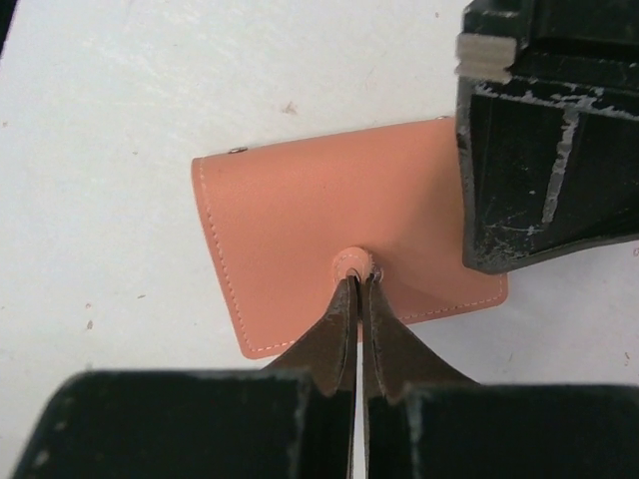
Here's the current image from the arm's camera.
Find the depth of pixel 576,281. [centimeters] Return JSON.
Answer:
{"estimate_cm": 18.0}
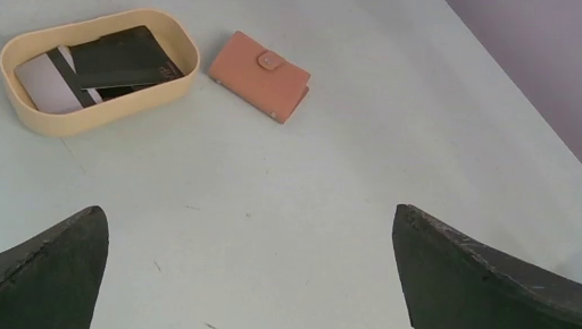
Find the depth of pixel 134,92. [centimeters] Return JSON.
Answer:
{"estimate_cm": 48.6}
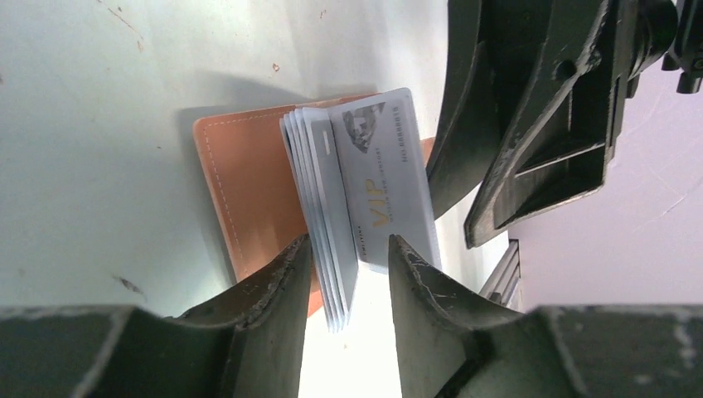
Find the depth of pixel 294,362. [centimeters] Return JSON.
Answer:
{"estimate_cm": 10.2}
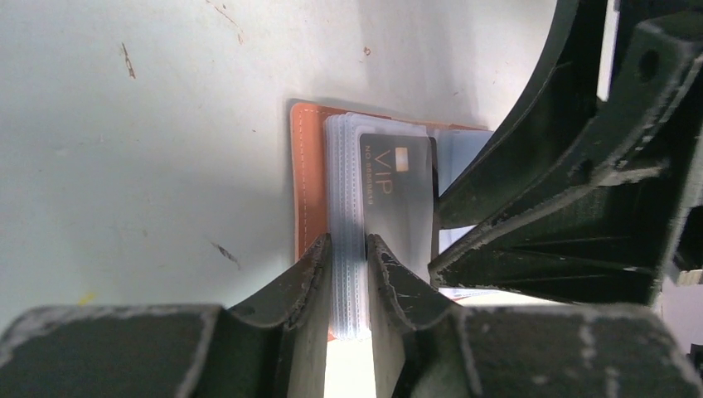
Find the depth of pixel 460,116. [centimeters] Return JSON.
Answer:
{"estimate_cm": 22.6}
